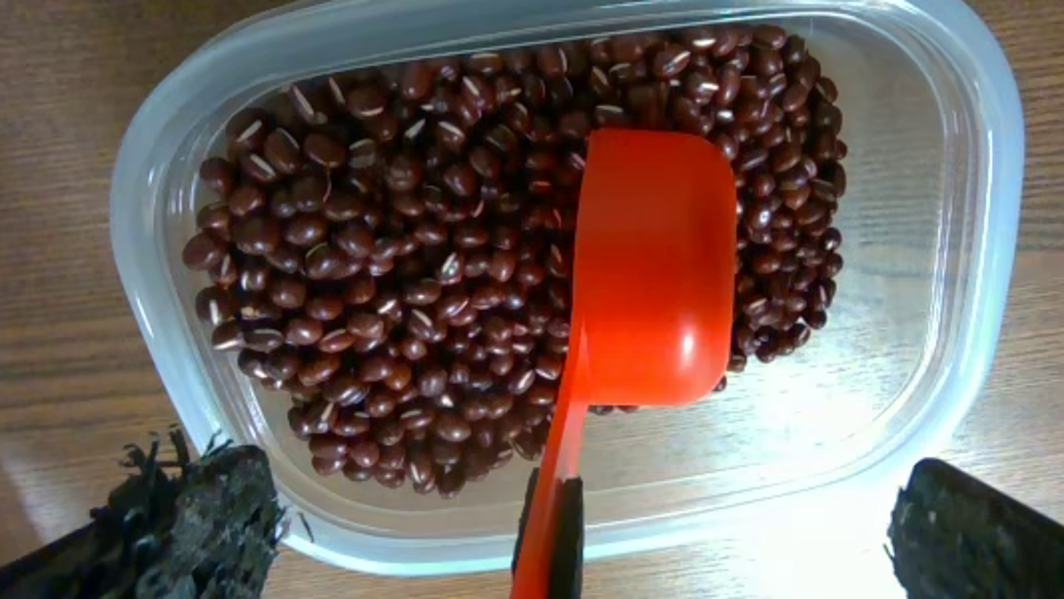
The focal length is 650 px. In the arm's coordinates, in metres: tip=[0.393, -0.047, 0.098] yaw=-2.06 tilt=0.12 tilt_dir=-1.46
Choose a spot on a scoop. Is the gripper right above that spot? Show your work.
Scoop: at (651, 316)
Going straight down, the gripper lands at: (579, 373)
Offset right in the image ≈ 0.013 m
Offset up in the image ≈ 0.012 m
Image right, in the arm's axes = (cos(yaw), sin(yaw)) = (cos(-2.06), sin(-2.06)) = (-0.470, -0.883)
Image up, in the arm's axes = (-sin(yaw), cos(yaw)) = (0.883, -0.470)
Move = offset right · image right + offset up · image up = 0.013 · (-0.470, -0.883) + 0.012 · (0.883, -0.470) = (0.004, -0.017) m
New position = tip + move = (0.393, -0.047) + (0.004, -0.017) = (0.397, -0.064) m
Distance to move = √(0.004² + (-0.017)²) = 0.017 m
Lined up (within 0.02 m)? 0.017 < 0.02, so yes
